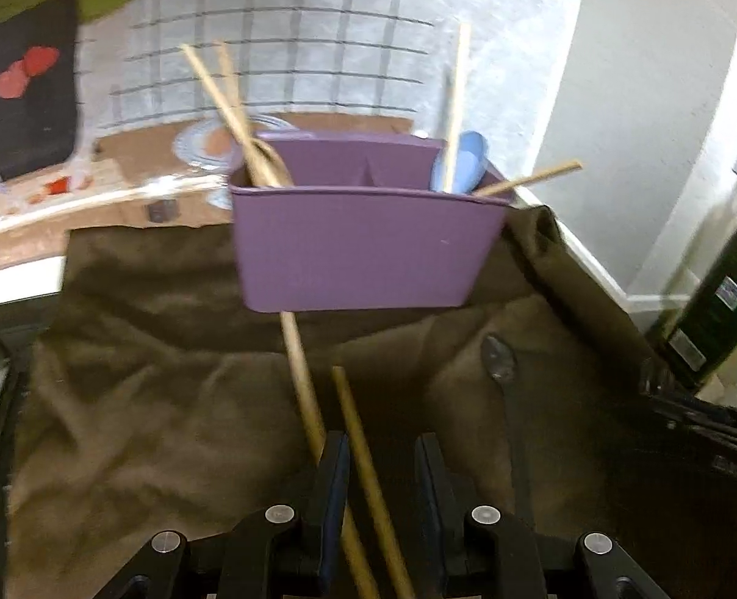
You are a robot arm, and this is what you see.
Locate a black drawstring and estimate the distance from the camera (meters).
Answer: I don't see a black drawstring.
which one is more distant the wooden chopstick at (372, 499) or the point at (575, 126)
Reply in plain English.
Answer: That's the point at (575, 126).
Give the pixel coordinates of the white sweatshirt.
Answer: I don't see a white sweatshirt.
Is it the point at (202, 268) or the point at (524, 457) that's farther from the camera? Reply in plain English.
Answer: The point at (202, 268) is further away.
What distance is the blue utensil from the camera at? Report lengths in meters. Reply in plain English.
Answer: 0.267 m from the camera.
